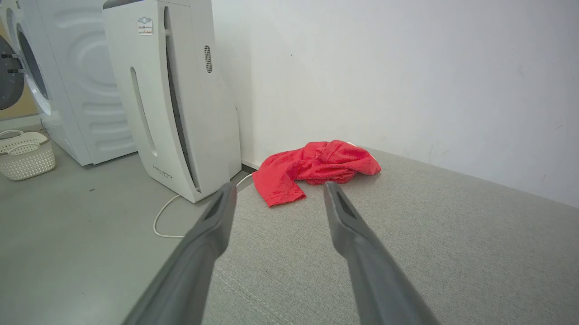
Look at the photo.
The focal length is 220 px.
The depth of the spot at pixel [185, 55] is 71 cm.
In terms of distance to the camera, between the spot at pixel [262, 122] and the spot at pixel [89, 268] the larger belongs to the spot at pixel [262, 122].
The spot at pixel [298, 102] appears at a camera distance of 87 cm.
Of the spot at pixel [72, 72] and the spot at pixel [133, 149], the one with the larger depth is the spot at pixel [133, 149].
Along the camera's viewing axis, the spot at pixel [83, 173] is 113 cm out.
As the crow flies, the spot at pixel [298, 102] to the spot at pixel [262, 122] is 23 cm.
